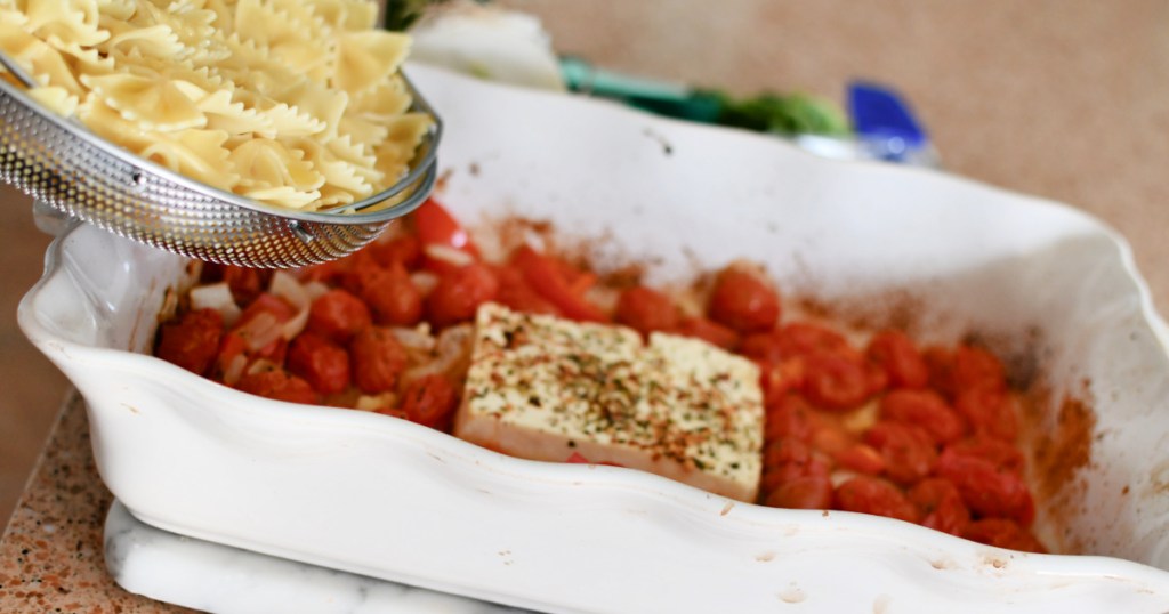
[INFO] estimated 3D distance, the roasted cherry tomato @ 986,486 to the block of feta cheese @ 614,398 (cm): 12.2
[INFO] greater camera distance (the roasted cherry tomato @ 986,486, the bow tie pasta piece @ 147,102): roasted cherry tomato
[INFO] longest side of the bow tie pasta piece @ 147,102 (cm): 3.3
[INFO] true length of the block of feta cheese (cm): 9.2
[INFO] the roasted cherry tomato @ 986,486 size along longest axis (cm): 3.5
